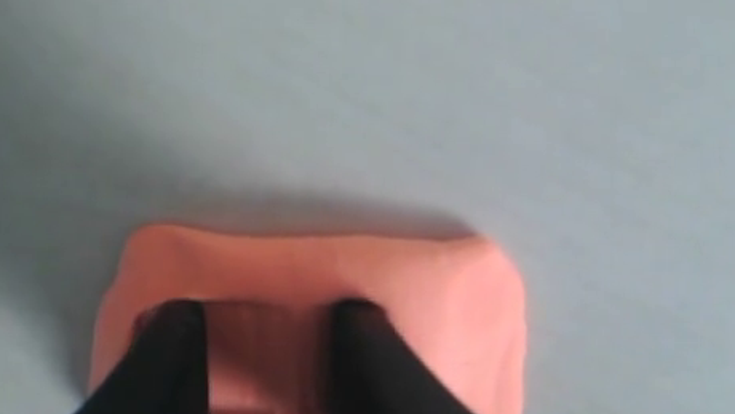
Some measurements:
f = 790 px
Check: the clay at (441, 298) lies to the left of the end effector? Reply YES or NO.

NO.

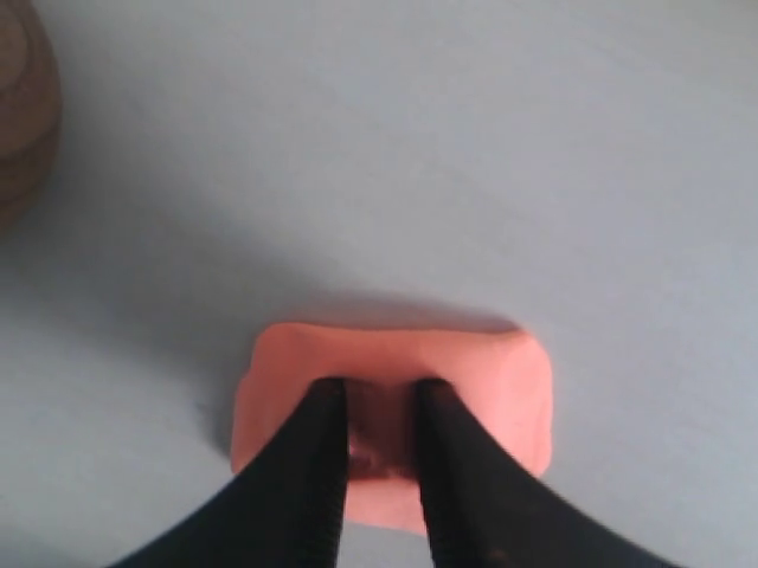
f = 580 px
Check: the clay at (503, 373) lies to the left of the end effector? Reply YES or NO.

NO.

